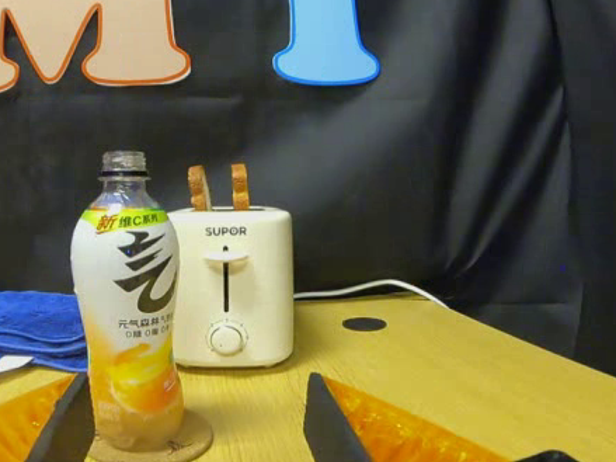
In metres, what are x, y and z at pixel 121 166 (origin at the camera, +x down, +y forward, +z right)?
(-0.039, 0.223, -0.100)

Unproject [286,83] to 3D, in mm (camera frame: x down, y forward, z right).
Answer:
(-285, 730, -29)

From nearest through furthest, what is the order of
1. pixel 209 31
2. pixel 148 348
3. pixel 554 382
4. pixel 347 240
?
pixel 148 348
pixel 554 382
pixel 209 31
pixel 347 240

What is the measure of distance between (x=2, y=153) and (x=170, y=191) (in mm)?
295

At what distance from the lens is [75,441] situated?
112 mm

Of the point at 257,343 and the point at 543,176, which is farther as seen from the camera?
the point at 543,176

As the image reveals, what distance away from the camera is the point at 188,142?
68.5 centimetres

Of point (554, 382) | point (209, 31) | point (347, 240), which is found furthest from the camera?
point (347, 240)

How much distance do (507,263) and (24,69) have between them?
95.6 cm

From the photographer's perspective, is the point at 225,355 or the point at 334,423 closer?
the point at 334,423

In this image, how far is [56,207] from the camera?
2.105 ft

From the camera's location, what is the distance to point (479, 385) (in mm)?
397

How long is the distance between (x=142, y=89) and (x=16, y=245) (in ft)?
1.219

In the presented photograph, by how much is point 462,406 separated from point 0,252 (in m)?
0.724

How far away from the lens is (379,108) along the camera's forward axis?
0.802 metres

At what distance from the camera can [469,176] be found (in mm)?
878

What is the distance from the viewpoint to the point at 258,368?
1.400 feet

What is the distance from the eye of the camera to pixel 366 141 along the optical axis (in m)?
0.791

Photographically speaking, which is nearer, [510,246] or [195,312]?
[195,312]

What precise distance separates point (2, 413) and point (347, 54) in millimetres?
816

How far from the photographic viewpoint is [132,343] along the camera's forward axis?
218mm

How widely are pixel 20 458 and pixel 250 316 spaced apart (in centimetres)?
33.7

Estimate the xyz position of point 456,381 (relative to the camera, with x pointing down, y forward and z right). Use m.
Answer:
(0.167, 0.407, 0.152)
